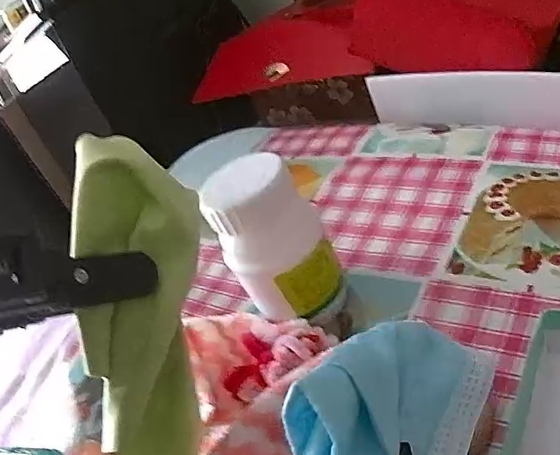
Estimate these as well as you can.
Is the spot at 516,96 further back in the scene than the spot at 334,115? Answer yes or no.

no

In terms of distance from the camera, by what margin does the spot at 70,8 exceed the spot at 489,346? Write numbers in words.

thirty-seven centimetres

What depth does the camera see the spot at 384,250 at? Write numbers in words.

thirty-two centimetres

